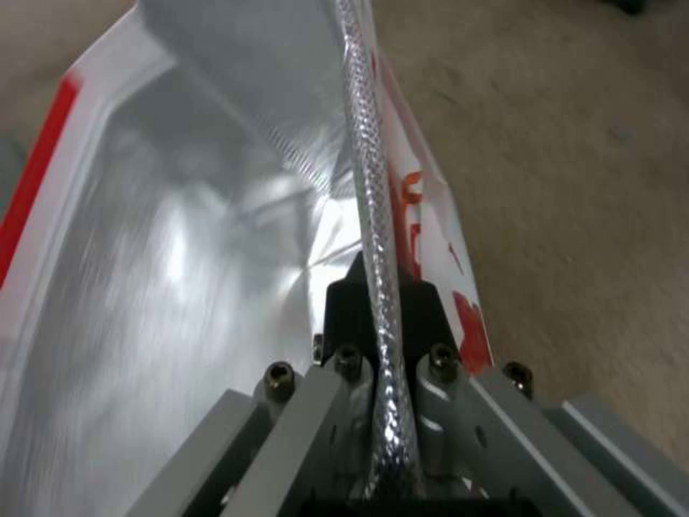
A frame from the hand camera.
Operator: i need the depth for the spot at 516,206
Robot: 0.503 m
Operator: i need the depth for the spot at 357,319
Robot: 0.110 m
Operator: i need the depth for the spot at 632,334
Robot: 0.410 m
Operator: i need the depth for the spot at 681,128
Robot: 0.559 m
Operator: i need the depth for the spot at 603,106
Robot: 0.587 m
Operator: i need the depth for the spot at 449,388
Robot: 0.091 m
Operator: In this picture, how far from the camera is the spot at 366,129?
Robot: 0.118 m
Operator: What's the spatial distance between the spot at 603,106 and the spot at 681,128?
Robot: 0.116 m
